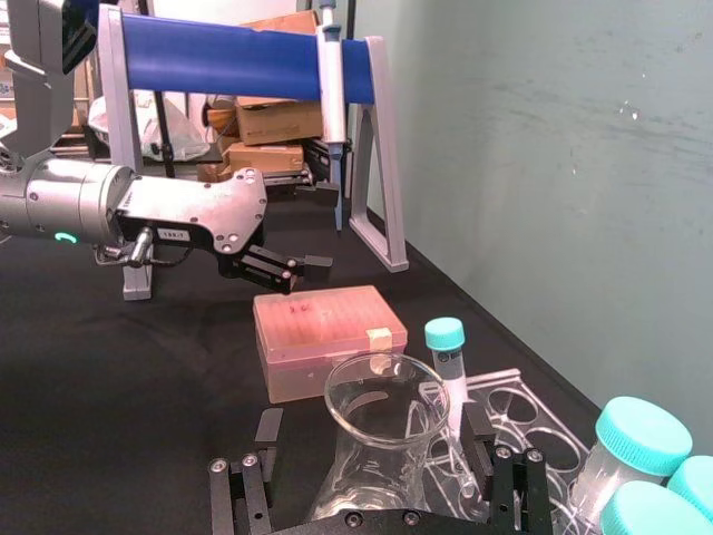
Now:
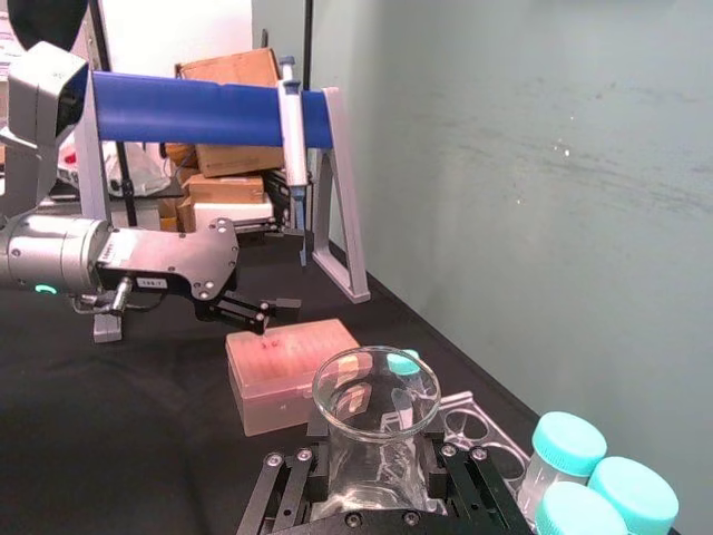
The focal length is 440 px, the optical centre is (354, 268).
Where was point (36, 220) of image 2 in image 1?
[55, 163]
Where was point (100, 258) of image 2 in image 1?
[121, 205]
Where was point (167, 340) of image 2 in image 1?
[196, 301]
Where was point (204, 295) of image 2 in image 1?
[227, 249]
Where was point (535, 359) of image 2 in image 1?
[582, 342]
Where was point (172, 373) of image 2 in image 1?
[199, 335]
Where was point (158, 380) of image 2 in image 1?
[185, 341]
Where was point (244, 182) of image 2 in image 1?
[284, 150]
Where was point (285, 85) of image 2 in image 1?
[325, 31]
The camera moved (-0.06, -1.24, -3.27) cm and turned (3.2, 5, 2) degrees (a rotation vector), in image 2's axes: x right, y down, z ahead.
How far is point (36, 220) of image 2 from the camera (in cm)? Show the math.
Match in image 1: (55, 163)
Lens distortion: small
With the camera's turn undone = (55, 163) rotated by (-3.2, -5, -2) degrees = (-4, 194)
Shift in x = -4 - 36 = -40 px
Pixels from centre = -4 - 354 = -358 px
Depth = (focal length × move right - pixels from centre × move ahead) / shift = (440 × (-0.06) - (-358) × (-3.27)) / (-40) = (-26.4 - 1170.66) / (-40) = -1197.06 / (-40) = 29.9 cm
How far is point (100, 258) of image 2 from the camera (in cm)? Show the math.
Match in image 1: (121, 205)
Lens distortion: small
With the camera's turn undone = (121, 205) rotated by (-3.2, -5, -2) degrees = (69, 236)
Shift in x = 69 - 100 = -31 px
Pixels from centre = 69 - 354 = -285 px
Depth = (focal length × move right - pixels from centre × move ahead) / shift = (440 × (-0.06) - (-285) × (-3.27)) / (-31) = (-26.4 - 931.95) / (-31) = -958.35 / (-31) = 30.9 cm
